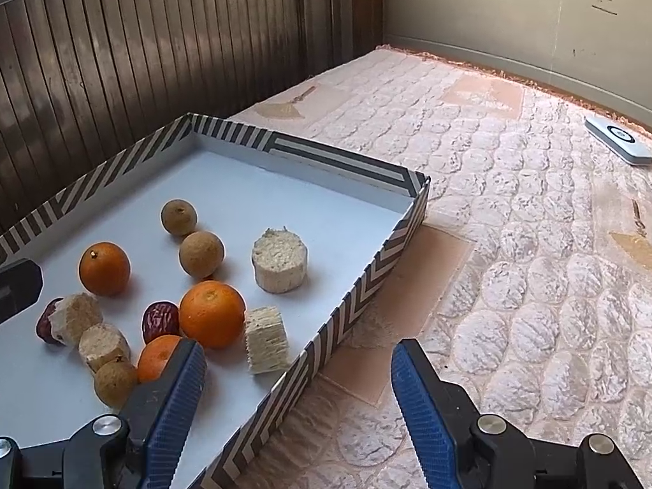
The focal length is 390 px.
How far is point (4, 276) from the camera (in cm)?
11.6
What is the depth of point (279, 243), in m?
0.223
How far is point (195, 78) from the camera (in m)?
0.494
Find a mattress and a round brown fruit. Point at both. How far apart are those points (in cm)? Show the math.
Mattress: at (580, 289), depth ≈ 20.6 cm
Round brown fruit: at (201, 251), depth ≈ 22.0 cm
Difference across the image ≈ 24.2 cm
Depth difference = 22.0 − 20.6 = 1.4 cm
Straight-line distance = √(difference across the image² + depth difference²) = √(24.2² + 1.4²) = 24.2 cm
